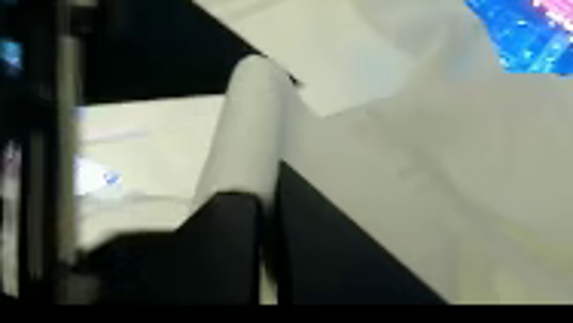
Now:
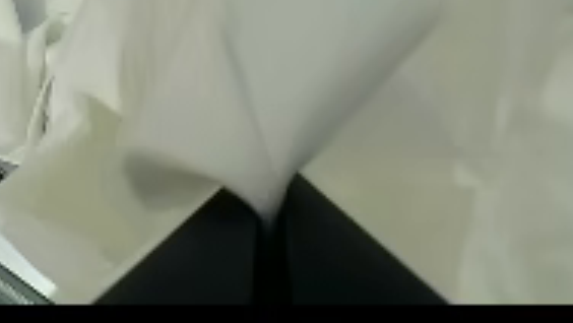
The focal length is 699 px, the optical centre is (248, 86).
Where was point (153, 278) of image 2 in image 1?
on the gripper
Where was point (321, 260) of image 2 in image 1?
on the gripper
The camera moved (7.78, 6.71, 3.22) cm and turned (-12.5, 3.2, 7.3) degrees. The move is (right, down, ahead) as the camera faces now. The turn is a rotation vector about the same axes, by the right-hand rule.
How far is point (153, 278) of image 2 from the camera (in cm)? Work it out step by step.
Match in image 1: it moves with the camera, so can't triangulate
Estimated depth ~ 13.7 cm
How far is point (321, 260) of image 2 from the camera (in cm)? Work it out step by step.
Match in image 1: it moves with the camera, so can't triangulate
Estimated depth ~ 13.6 cm
